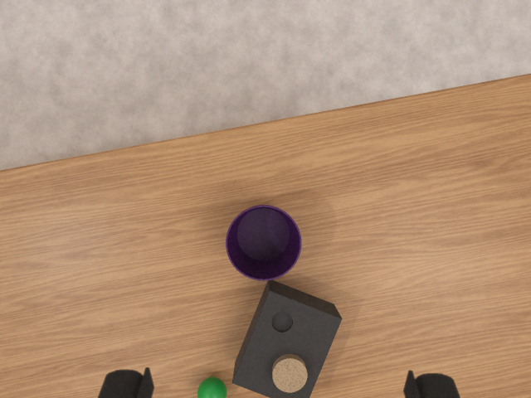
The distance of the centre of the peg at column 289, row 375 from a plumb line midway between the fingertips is 14cm.
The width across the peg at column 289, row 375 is 3cm.
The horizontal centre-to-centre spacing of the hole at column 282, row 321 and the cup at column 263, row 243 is 8cm.
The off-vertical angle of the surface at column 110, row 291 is 90 degrees.
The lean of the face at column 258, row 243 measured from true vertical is 90 degrees.
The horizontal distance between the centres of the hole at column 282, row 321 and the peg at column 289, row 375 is 5cm.
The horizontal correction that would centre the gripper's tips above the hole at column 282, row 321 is 9cm.
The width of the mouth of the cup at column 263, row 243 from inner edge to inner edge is 7cm.
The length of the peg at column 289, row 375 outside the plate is 1cm.
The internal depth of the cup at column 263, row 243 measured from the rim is 6cm.
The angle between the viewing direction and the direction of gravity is 3 degrees.
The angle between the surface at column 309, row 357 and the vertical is 90 degrees.
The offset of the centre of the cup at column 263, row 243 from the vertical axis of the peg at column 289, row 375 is 13cm.
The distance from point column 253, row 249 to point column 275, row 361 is 12cm.
